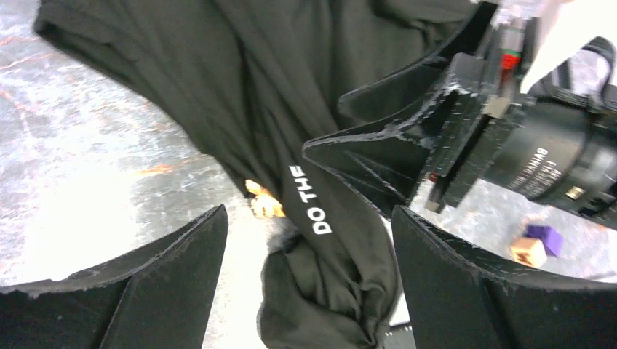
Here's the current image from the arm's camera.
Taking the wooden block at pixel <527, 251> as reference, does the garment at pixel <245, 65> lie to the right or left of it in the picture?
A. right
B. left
B
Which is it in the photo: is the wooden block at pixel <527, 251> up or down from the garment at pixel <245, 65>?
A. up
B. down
B
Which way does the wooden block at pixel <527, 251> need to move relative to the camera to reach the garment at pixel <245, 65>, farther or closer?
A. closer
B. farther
A
